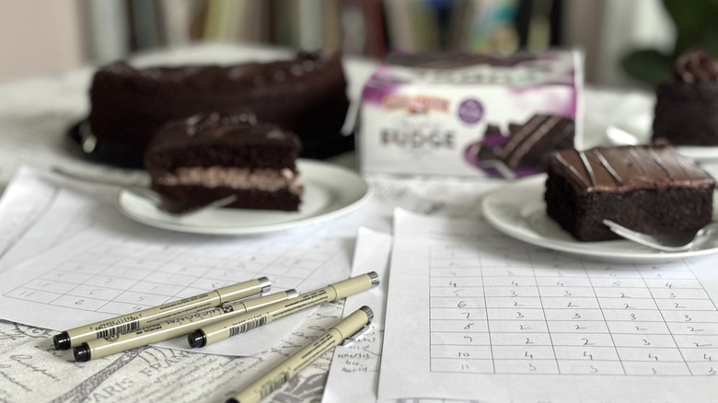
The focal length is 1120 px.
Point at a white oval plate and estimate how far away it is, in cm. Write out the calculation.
Pixel: (312, 209)
Edges: (122, 213), (371, 190)
Size in pixels = sqrt((371 - 122)**2 + (213 - 190)**2) = 250 px
Real size ~ 16.6 cm
Depth = focal length * real size / size in pixels = 1120 * 16.6 / 250 = 74.4 cm
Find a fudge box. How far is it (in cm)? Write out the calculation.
Pixel: (469, 113)
Edges: (360, 126), (581, 100)
Size in pixels = sqrt((581 - 360)**2 + (126 - 100)**2) = 223 px
Real size ~ 16.3 cm
Depth = focal length * real size / size in pixels = 1120 * 16.3 / 223 = 81.9 cm
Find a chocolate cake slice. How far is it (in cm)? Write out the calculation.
Pixel: (627, 191)
Edges: (546, 189), (712, 193)
Size in pixels = sqrt((712 - 546)**2 + (193 - 189)**2) = 166 px
Real size ~ 10.0 cm
Depth = focal length * real size / size in pixels = 1120 * 10.0 / 166 = 67.5 cm
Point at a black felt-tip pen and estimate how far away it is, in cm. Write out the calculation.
Pixel: (174, 327)
Edges: (75, 356), (295, 292)
Size in pixels = sqrt((295 - 75)**2 + (356 - 292)**2) = 229 px
Real size ~ 11.7 cm
Depth = focal length * real size / size in pixels = 1120 * 11.7 / 229 = 57.2 cm
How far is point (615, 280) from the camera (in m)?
0.631
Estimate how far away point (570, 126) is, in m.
0.806
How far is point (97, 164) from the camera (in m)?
0.869
